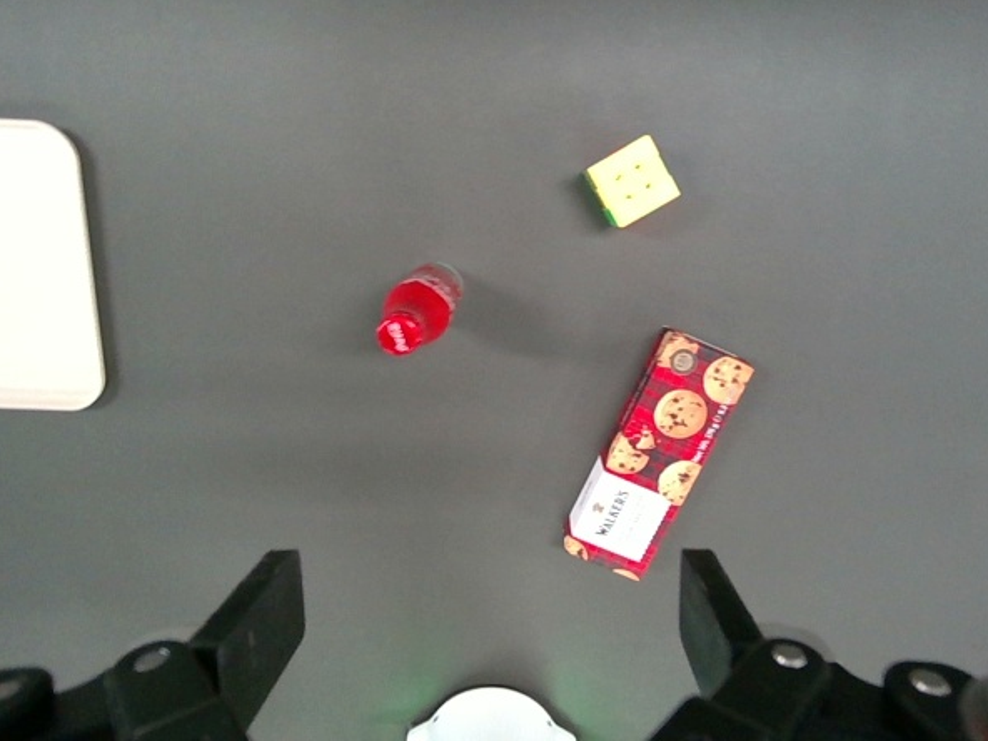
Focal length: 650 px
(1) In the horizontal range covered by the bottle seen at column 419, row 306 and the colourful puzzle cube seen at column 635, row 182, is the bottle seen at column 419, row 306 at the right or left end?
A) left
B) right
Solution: A
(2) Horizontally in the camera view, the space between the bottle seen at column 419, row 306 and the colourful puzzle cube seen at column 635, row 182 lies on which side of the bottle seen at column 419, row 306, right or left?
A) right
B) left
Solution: A
